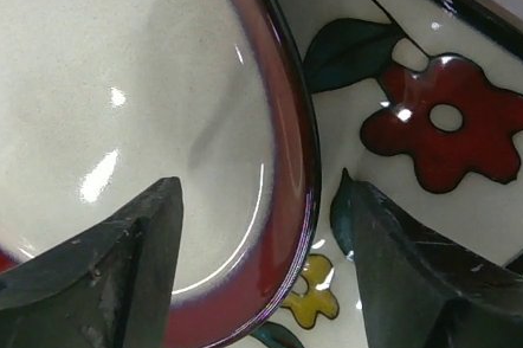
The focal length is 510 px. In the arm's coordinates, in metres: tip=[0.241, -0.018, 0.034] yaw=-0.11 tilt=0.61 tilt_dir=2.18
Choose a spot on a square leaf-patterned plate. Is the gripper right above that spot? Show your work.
Square leaf-patterned plate: pixel (465, 117)
Spot straight below the gripper: (262, 195)
Gap right in the image ≈ 0.050 m
Gap up in the image ≈ 0.031 m
Image right, in the arm's axes = (cos(yaw), sin(yaw)) = (cos(-0.11), sin(-0.11)) = (0.994, -0.110)
Image up, in the arm's axes = (-sin(yaw), cos(yaw)) = (0.110, 0.994)
Move = gap right * image right + gap up * image up = 0.050 * (0.994, -0.110) + 0.031 * (0.110, 0.994) = (0.053, 0.025) m
Goal = tip + move = (0.241, -0.018) + (0.053, 0.025) = (0.294, 0.007) m
Length of the move = sqrt(0.053^2 + 0.025^2) = 0.059 m
Lined up (within 0.02 m)? 0.059 >= 0.02, so no
